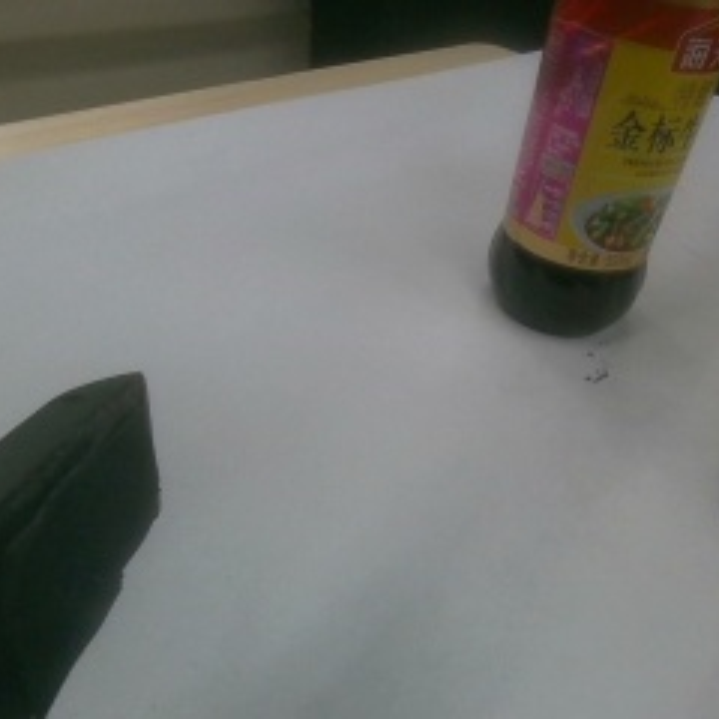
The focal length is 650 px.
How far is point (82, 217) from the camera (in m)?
0.314
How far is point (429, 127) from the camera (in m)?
0.450
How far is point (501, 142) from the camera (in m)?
0.441
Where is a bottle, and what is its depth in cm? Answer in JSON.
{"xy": [636, 58], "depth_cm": 20.2}
